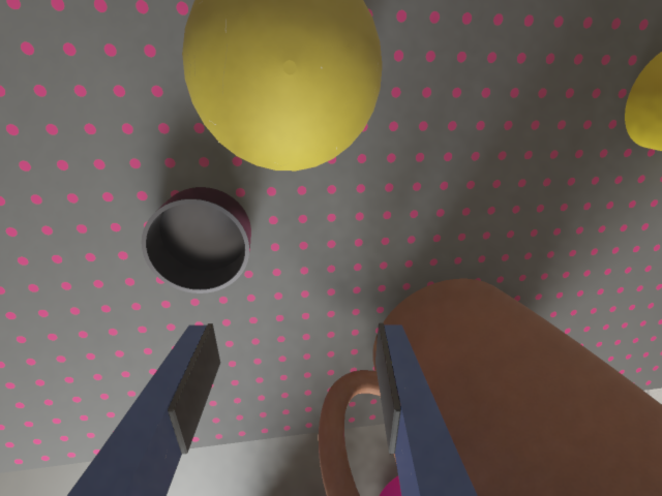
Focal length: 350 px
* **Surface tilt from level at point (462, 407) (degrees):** 88
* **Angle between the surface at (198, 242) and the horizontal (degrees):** 0
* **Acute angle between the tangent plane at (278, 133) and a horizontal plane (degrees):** 35
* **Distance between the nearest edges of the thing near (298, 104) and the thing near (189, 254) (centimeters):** 2.2
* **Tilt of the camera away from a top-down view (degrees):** 25
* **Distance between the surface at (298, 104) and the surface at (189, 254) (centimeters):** 9.2
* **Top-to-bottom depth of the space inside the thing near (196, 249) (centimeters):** 1.7
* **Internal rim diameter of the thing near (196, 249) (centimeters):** 3.5
